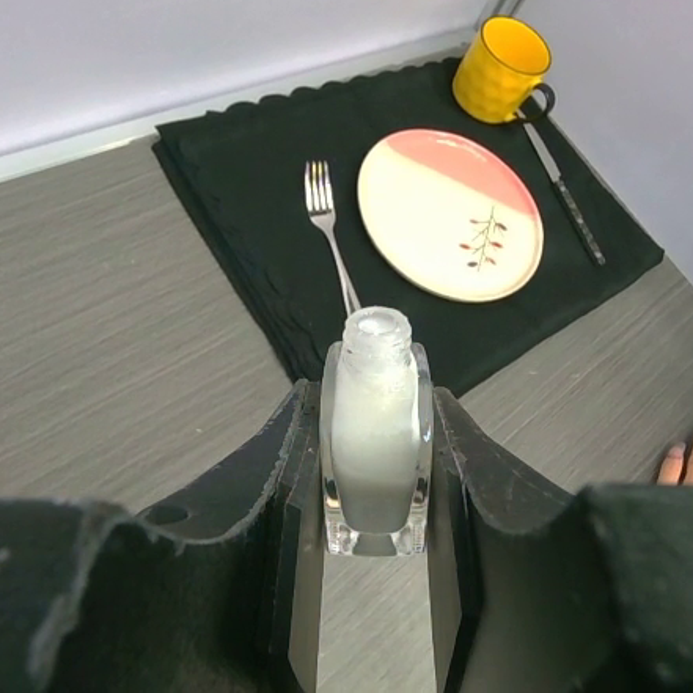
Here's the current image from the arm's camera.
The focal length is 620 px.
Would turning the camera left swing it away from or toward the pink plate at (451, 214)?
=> away from
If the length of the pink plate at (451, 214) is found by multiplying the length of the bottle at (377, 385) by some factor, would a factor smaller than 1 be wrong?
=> yes
